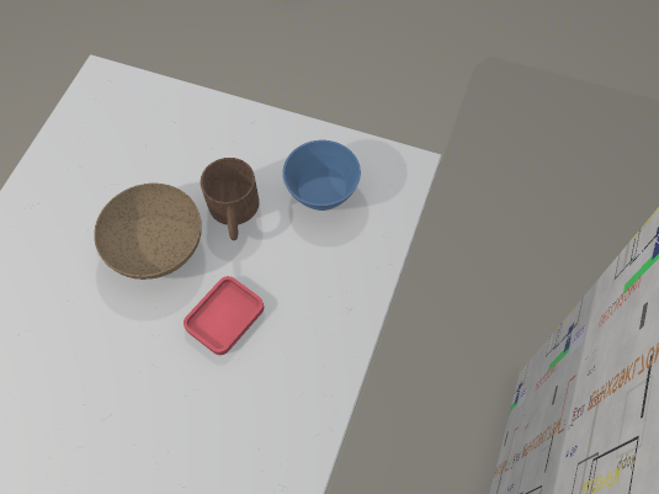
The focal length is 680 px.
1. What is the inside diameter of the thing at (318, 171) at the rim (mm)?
102 millimeters
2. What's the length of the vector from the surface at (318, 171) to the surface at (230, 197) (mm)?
131 millimeters
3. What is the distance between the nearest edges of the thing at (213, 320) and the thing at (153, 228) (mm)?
48 millimeters
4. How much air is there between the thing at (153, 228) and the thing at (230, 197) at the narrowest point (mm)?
15 millimeters
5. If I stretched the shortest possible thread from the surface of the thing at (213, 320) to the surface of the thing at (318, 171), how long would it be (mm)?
136 millimeters
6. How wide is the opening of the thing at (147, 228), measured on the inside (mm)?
137 millimeters
